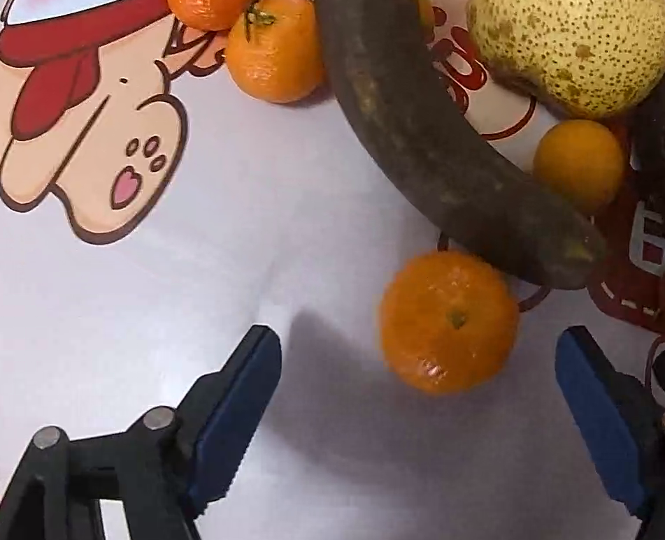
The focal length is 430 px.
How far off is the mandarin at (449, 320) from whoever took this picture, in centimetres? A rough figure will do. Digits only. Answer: 11
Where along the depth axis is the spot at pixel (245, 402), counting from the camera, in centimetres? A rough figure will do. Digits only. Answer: 10
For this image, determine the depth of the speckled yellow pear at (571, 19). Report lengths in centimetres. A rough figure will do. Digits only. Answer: 9
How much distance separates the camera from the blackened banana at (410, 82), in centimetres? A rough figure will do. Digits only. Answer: 11
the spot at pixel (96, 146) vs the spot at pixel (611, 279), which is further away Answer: spot at pixel (96, 146)
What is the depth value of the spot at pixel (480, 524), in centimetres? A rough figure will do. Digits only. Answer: 13
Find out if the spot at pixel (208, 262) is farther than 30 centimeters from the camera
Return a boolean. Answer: False
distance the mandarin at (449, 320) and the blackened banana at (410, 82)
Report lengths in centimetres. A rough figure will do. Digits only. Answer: 6
